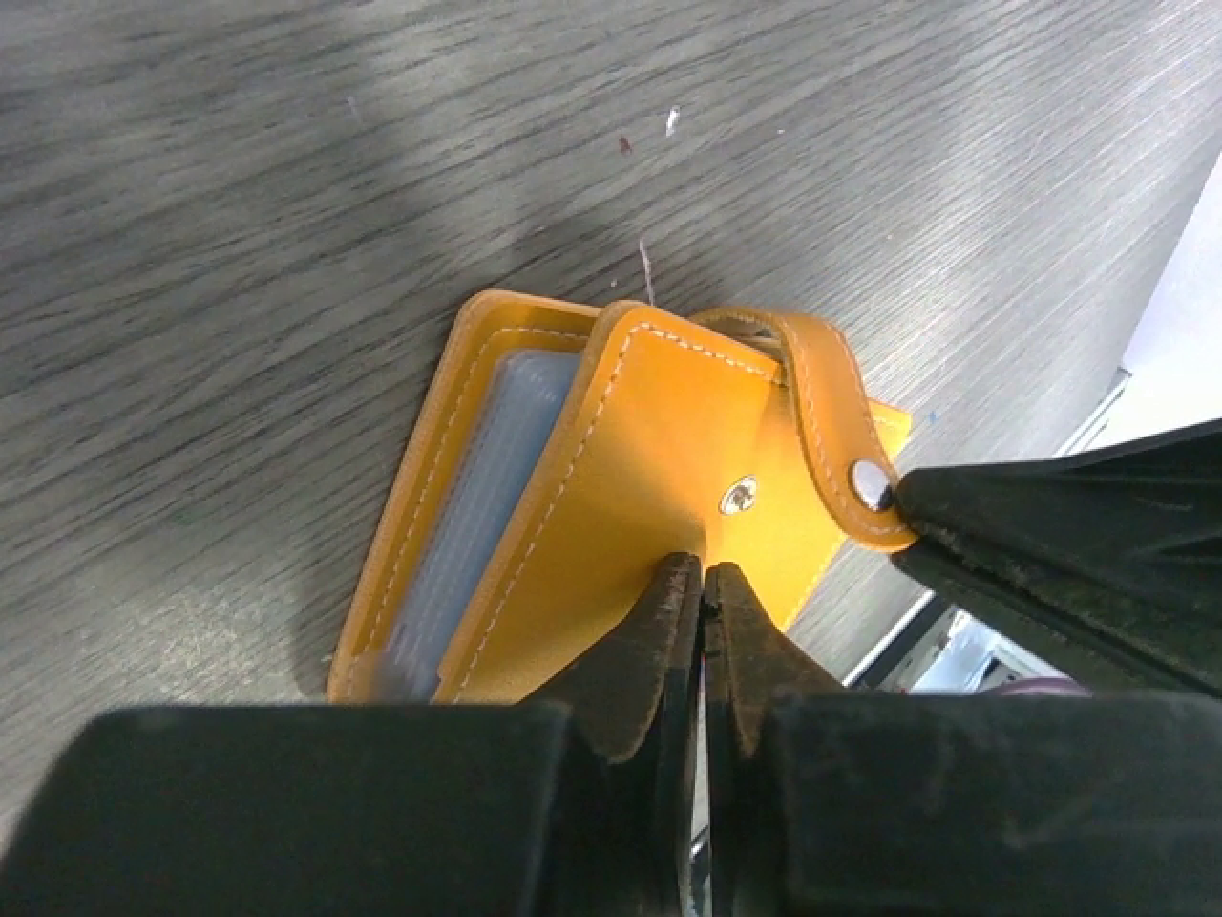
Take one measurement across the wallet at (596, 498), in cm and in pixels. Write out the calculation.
Physical span ≈ 7.6 cm
Edge pixels: (389, 495), (892, 504)
Span in pixels = √((892 - 389)² + (504 - 495)²) = 503 px
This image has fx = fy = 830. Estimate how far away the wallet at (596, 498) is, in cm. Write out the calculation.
Depth = focal length · physical span / span in pixels = 830 · 7.6 / 503 = 12.5 cm
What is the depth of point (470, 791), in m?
0.032
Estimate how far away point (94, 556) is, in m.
0.086
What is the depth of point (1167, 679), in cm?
11.5
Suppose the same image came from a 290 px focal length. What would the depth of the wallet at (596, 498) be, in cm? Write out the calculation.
Depth = focal length · physical span / span in pixels = 290 · 7.6 / 503 = 4.4 cm
